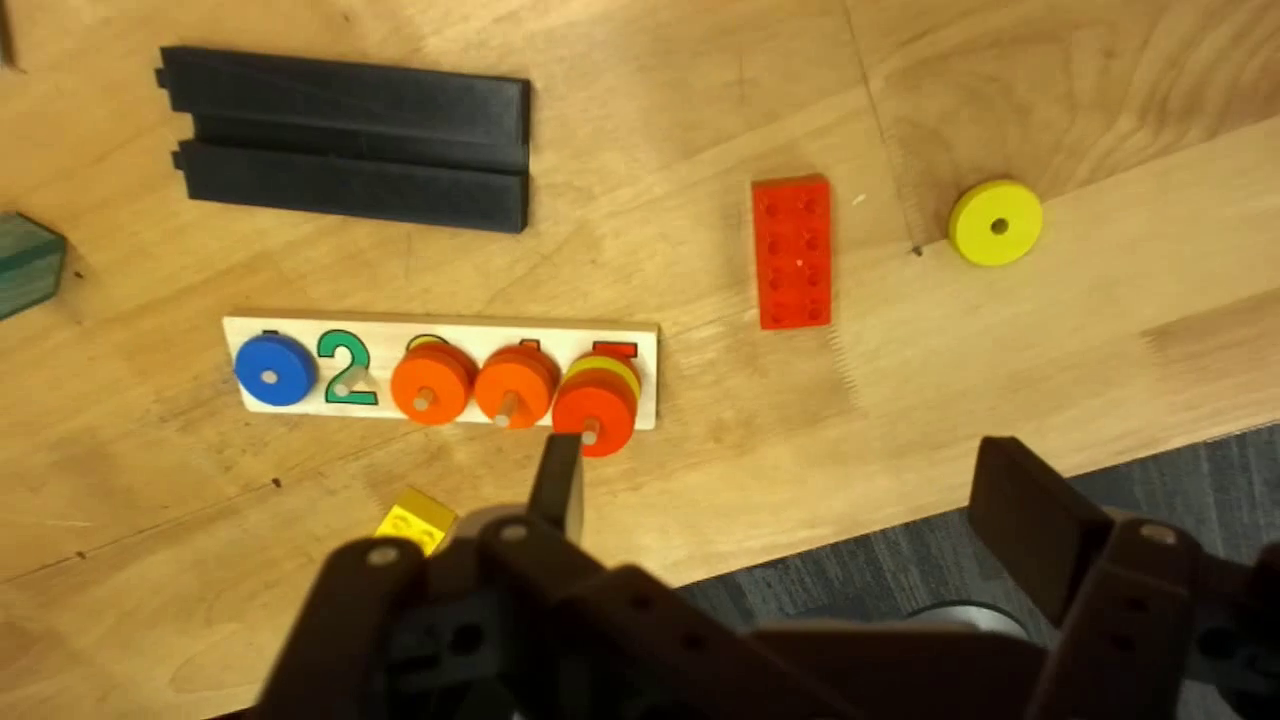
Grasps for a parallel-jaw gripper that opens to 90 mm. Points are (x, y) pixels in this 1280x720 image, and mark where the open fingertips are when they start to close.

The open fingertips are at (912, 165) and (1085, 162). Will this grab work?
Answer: No

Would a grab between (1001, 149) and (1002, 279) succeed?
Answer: Yes

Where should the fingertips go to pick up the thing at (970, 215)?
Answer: [[942, 272], [1041, 162]]

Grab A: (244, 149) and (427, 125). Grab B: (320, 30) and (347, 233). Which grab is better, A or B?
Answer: B

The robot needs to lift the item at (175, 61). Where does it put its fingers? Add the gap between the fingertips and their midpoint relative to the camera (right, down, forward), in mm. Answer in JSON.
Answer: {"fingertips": [[347, 32], [365, 234]], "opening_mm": 85, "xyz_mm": [-124, -98, 318]}

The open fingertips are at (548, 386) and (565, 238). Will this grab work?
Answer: No

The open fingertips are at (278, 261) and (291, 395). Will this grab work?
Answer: No

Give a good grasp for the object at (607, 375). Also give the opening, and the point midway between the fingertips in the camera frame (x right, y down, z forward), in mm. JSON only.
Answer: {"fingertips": [[430, 428], [462, 284]], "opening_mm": 82, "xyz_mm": [-95, -3, 356]}

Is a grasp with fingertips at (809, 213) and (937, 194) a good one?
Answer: No

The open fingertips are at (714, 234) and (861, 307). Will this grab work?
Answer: Yes

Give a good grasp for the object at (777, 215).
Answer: [[730, 255], [851, 243]]

